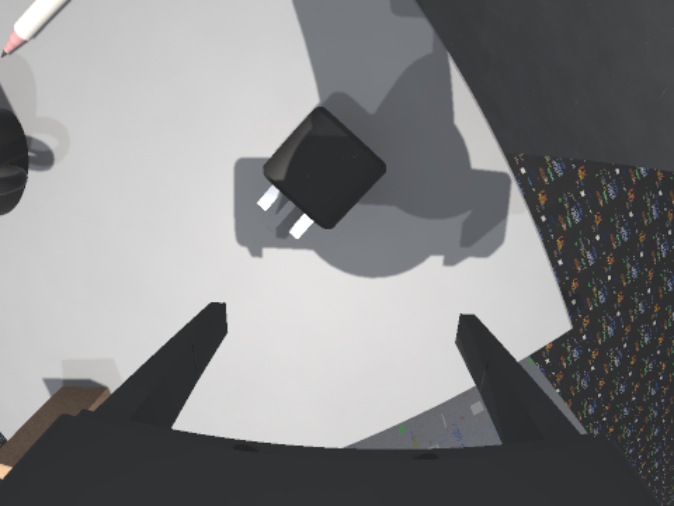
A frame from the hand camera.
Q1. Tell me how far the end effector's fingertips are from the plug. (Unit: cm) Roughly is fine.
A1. 7 centimetres

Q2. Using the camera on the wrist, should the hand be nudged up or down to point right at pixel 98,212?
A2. Up

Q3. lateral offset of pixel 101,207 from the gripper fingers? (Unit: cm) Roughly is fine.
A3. Left 15 centimetres

